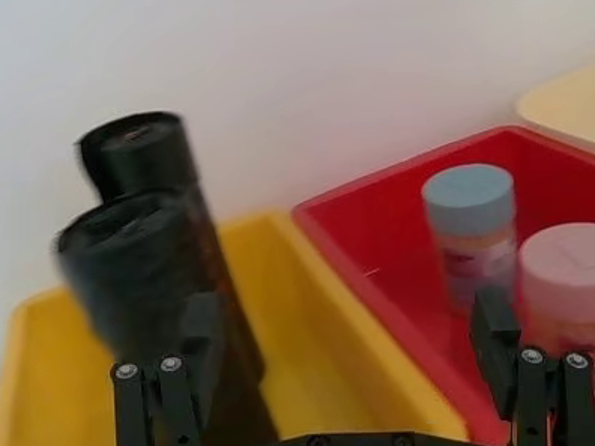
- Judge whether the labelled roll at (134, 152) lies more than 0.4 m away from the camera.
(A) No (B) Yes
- A
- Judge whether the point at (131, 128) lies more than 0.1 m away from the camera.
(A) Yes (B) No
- A
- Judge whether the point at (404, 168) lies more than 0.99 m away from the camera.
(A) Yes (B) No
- B
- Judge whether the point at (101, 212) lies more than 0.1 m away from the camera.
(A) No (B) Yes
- B
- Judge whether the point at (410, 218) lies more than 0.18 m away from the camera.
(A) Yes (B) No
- A
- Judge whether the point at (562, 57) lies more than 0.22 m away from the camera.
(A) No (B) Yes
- B
